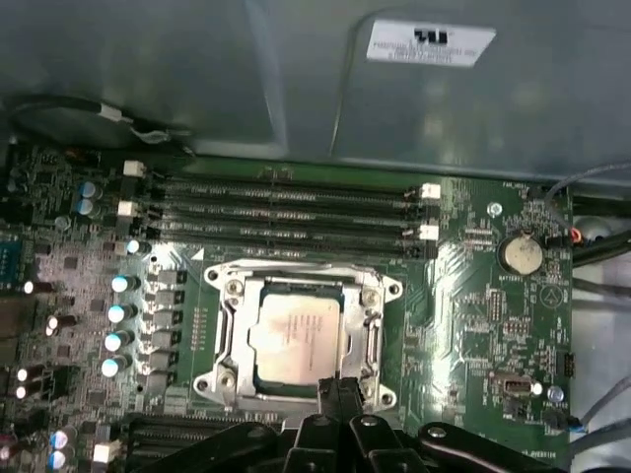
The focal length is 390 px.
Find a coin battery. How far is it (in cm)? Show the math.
Position in the image: (520, 252)
Opposite edges: (505, 238), (537, 270)
Size in pixels = sqrt((537 - 505)**2 + (270 - 238)**2) = 45 px
Actual size ~ 2.3 cm
Distance from the camera = focal length * actual size / size in pixels = 390 * 2.3 / 45 = 19.9 cm
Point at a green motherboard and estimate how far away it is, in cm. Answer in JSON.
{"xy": [473, 326], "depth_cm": 20.4}
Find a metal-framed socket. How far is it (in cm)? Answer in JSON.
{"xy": [301, 340], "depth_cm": 19.3}
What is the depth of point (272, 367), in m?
0.192
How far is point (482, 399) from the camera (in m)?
0.200
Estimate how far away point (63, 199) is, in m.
0.205
